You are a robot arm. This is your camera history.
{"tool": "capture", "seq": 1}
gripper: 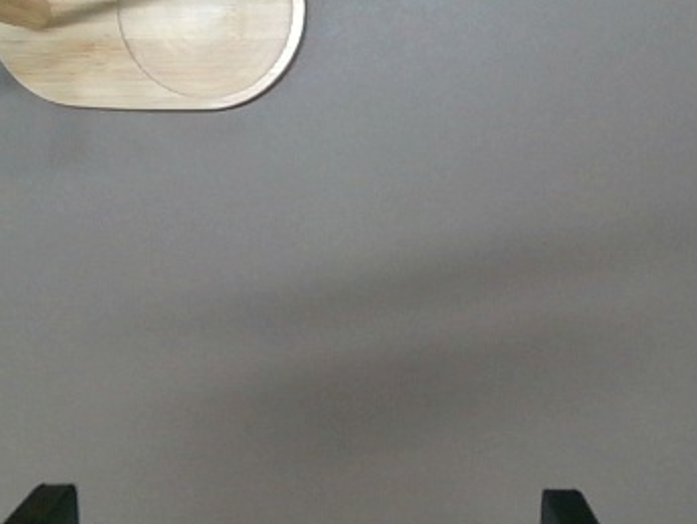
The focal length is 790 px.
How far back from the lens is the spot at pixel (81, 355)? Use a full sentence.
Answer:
Relative to the camera, the spot at pixel (81, 355) sits at a depth of 57.6 centimeters.
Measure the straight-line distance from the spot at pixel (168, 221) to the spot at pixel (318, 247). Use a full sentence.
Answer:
The Euclidean distance from the spot at pixel (168, 221) to the spot at pixel (318, 247) measures 10.7 centimeters.
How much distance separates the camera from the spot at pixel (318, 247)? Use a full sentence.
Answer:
From the viewpoint of this photo, the spot at pixel (318, 247) is 55.2 centimeters away.
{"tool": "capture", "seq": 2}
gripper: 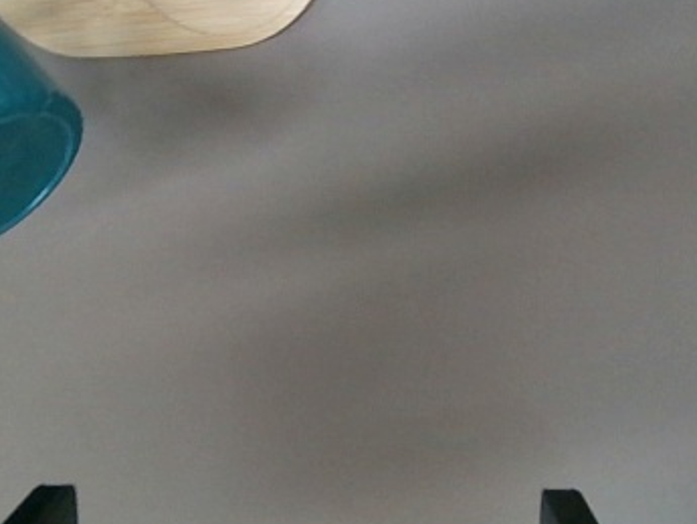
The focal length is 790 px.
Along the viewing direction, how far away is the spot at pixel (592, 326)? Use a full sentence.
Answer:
Along the camera's viewing axis, the spot at pixel (592, 326) is 53.5 centimeters out.
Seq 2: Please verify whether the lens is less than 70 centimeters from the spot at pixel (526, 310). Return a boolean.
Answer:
true
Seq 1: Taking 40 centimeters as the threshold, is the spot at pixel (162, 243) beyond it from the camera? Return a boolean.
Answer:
true
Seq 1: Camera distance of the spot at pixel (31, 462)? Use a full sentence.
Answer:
The range from the camera to the spot at pixel (31, 462) is 59.4 centimeters.
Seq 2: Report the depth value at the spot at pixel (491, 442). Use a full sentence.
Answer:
The depth of the spot at pixel (491, 442) is 58.0 centimeters.
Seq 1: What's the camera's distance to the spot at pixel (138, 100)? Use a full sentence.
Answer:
The spot at pixel (138, 100) appears at a camera distance of 53.0 centimeters.
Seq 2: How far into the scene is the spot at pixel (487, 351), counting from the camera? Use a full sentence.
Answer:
The estimated depth of the spot at pixel (487, 351) from the camera is 54.9 centimeters.
